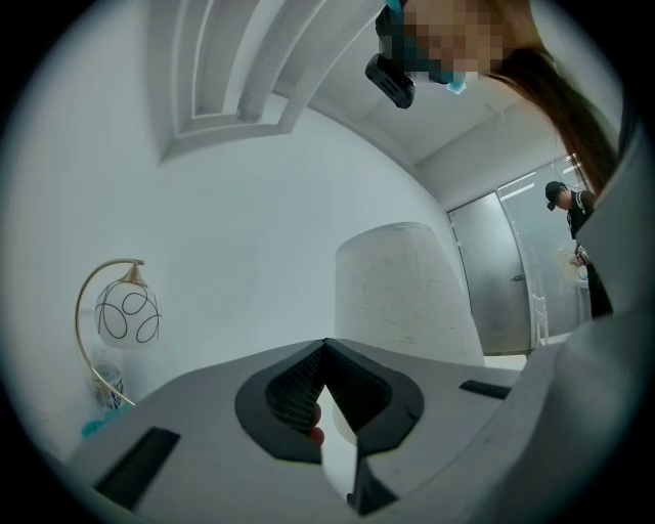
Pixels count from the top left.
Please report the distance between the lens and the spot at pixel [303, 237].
Around 23.6 inches
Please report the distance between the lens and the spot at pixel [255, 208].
Around 20.4 inches
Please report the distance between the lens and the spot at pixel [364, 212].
Around 34.6 inches
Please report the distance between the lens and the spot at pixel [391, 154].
Around 78.3 inches
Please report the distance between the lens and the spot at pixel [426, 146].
Around 84.3 inches
